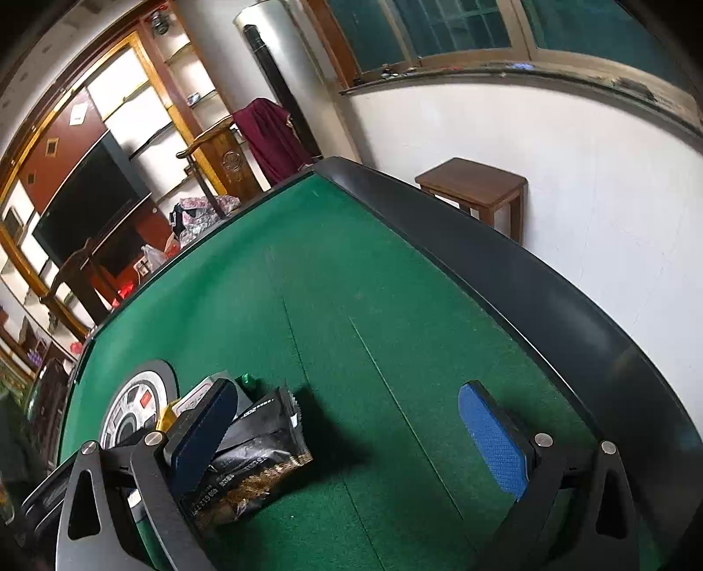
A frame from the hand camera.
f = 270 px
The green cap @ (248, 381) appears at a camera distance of 211mm.
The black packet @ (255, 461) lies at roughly 133mm from the camera.
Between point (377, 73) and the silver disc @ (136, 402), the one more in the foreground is the silver disc @ (136, 402).
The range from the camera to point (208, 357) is 265mm.
